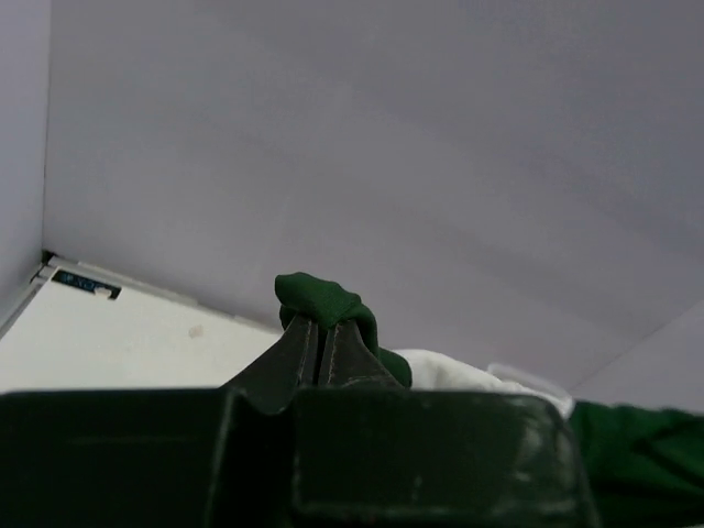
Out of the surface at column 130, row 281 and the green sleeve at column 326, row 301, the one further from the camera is the surface at column 130, row 281.
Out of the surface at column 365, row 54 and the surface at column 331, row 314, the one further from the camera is the surface at column 365, row 54.
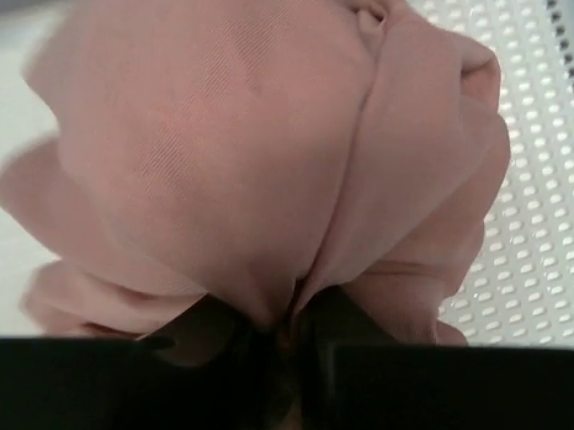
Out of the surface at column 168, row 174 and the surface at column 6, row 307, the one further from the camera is the surface at column 6, row 307.
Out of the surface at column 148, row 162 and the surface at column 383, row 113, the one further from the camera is the surface at column 383, row 113.
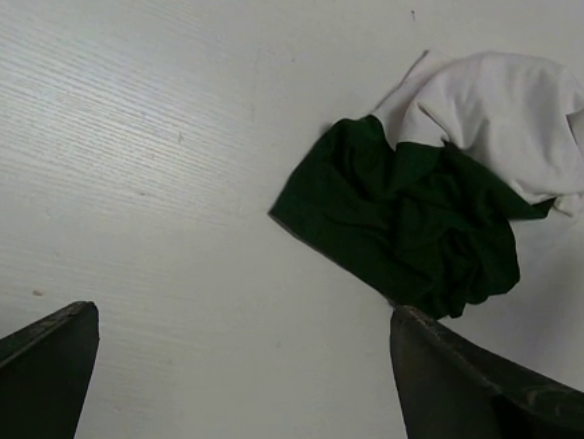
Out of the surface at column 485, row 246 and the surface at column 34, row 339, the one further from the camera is the surface at column 485, row 246.
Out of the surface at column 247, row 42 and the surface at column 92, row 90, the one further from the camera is the surface at column 247, row 42.
